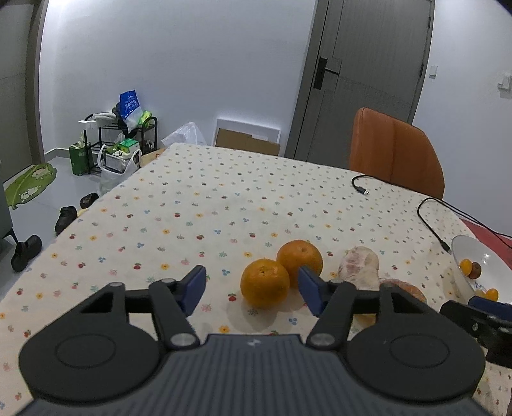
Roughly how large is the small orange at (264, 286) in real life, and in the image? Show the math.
Real size ≈ 3.9 cm
Edges: (264, 258), (264, 308)
Size in pixels = 308 − 258 = 50 px
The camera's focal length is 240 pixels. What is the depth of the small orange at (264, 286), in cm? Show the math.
Distance from the camera = focal length × real size / size in pixels = 240 × 3.9 / 50 = 18.7 cm
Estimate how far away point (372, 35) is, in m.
1.127
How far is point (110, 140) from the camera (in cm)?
167.0
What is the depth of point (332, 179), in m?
0.443
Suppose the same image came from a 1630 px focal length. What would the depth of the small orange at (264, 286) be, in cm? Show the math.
Distance from the camera = focal length × real size / size in pixels = 1630 × 3.9 / 50 = 127.1 cm
